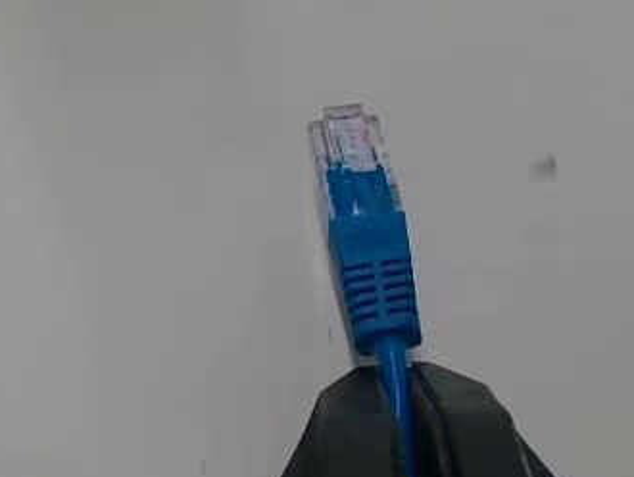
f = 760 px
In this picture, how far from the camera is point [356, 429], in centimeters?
7.5 centimeters

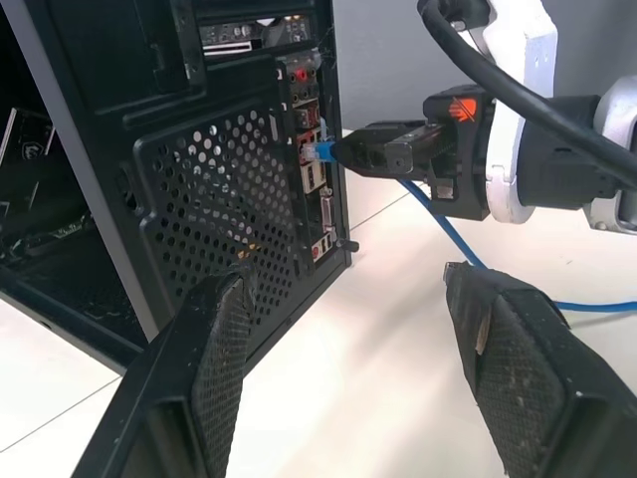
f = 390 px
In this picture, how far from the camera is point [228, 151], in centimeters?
21.0 centimeters

